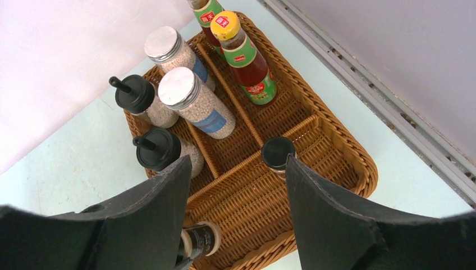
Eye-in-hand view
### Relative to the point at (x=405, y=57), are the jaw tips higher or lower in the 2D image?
lower

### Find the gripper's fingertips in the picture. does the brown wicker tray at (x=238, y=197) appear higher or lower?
lower

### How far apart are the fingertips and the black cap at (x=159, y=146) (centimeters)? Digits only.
22.5

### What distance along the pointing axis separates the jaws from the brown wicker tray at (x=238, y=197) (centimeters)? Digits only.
9.0

